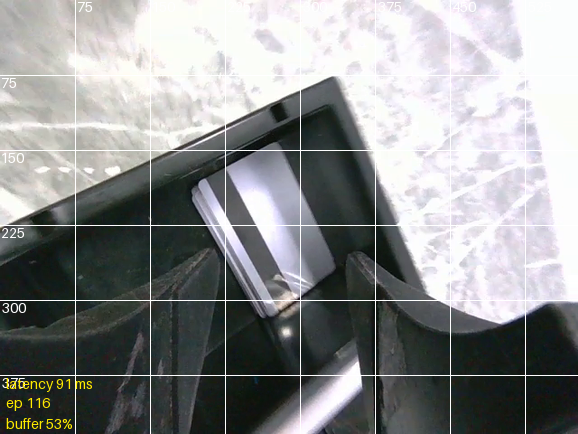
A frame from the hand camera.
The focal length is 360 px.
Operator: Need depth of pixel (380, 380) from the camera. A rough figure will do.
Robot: 9 centimeters
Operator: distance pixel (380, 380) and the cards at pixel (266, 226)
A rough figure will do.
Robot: 13 centimeters
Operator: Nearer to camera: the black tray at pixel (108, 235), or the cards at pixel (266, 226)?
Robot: the black tray
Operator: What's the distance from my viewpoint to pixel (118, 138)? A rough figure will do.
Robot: 19 centimeters
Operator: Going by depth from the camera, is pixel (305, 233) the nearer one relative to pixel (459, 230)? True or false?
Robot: true
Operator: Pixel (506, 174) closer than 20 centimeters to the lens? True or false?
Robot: false
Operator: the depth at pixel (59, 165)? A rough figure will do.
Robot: 17 centimeters
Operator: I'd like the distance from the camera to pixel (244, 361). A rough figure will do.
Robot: 20 centimeters
